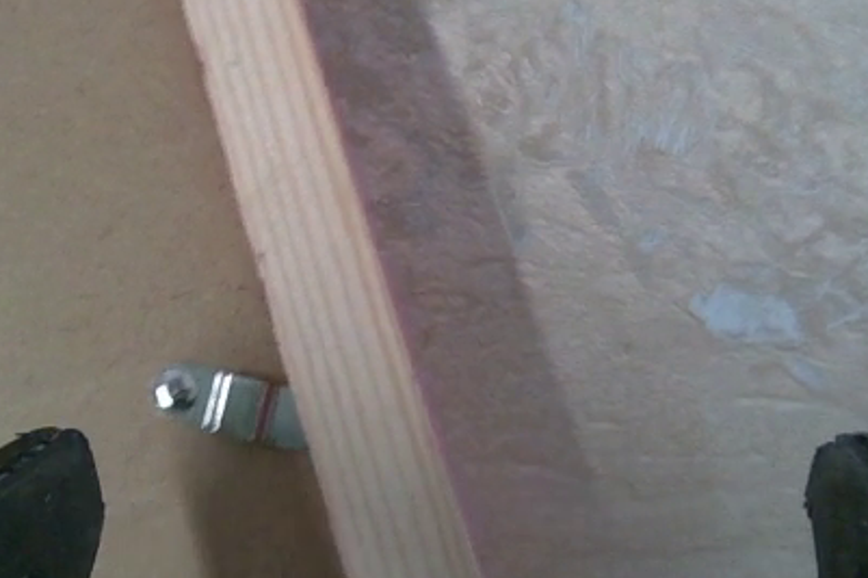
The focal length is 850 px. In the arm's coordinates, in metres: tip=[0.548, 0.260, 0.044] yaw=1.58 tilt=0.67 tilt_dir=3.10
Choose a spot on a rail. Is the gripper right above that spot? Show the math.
Rail: at (295, 256)
Spot straight below the gripper: (448, 468)
Error right in the picture: about -0.020 m
Error up in the picture: about 0.027 m
Picture right, in the arm's axes = (cos(yaw), sin(yaw)) = (cos(1.58), sin(1.58)) = (-0.009, 1.000)
Picture up, in the arm's axes = (-sin(yaw), cos(yaw)) = (-1.000, -0.009)
Move = error right * picture right + error up * picture up = -0.020 * (-0.009, 1.000) + 0.027 * (-1.000, -0.009) = (-0.027, -0.020) m
New position = tip + move = (0.548, 0.260) + (-0.027, -0.020) = (0.521, 0.240) m
Length of the move = sqrt((-0.027)^2 + (-0.020)^2) = 0.034 m
Lined up (within 0.02 m)? 0.034 >= 0.02, so no
